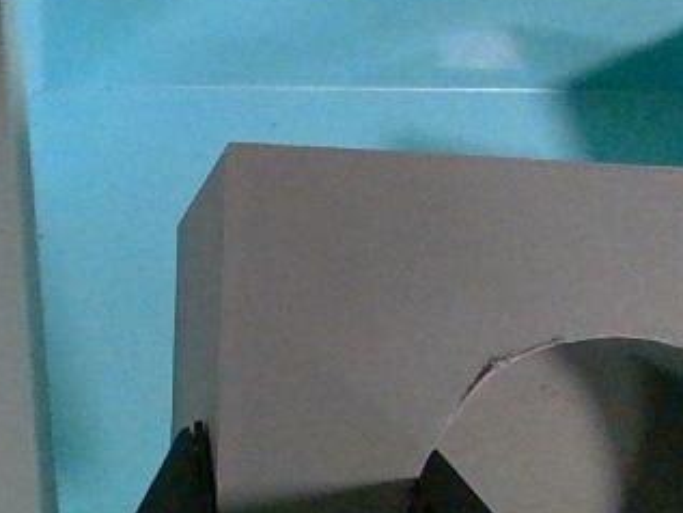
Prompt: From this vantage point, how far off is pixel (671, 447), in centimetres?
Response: 12

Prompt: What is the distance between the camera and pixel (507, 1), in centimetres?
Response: 32

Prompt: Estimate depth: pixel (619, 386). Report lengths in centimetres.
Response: 11

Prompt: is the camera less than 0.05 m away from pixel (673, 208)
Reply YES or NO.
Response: NO

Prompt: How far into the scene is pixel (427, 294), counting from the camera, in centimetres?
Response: 9

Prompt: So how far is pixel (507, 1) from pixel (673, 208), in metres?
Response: 0.23

